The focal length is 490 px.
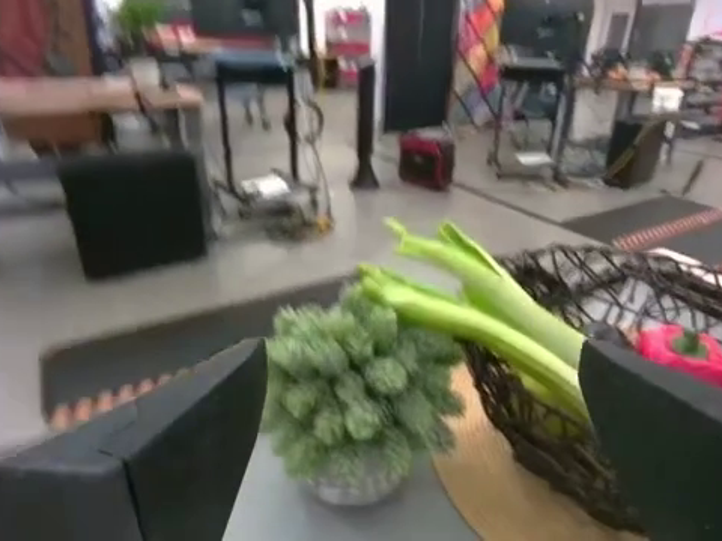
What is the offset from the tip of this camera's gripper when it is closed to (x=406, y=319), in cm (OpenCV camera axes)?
(1.5, 1.1, 20.1)

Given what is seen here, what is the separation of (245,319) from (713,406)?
2.146 m

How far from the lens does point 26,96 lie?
2.380 meters

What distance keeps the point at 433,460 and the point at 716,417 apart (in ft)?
1.111

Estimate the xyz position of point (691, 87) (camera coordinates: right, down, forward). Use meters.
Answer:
(3.108, -1.720, 4.426)

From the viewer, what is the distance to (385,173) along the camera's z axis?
4.182 meters

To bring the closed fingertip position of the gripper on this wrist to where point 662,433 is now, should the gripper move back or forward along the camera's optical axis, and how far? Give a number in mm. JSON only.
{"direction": "back", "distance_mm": 31}

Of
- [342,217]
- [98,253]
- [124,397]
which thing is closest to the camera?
[124,397]

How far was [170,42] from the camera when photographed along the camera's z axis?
2.764m

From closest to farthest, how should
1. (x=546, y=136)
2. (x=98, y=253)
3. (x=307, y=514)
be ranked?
(x=307, y=514), (x=98, y=253), (x=546, y=136)

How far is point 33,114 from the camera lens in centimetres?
228.7

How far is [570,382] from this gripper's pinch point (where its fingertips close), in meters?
0.229

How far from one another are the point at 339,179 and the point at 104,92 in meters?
1.926

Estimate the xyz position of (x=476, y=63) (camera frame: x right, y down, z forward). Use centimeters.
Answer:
(118.5, -212.1, 495.6)

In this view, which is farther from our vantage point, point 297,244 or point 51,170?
point 297,244

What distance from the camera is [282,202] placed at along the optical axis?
3.286 metres

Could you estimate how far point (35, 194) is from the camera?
11.518 feet

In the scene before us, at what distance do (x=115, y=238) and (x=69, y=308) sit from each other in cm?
40.2

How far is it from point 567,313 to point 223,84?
2942 mm

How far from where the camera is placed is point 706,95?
4453mm

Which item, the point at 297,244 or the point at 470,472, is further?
the point at 297,244

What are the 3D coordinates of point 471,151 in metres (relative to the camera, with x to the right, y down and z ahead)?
(1.090, -1.173, 4.752)

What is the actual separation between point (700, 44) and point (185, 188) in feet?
15.403

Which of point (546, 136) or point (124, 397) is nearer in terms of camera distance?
point (124, 397)

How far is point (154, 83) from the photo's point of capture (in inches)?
97.64

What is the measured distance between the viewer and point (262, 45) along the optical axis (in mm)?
3039

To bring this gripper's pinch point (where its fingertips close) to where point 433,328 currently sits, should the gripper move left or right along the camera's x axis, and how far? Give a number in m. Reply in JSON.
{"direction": "right", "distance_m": 0.032}
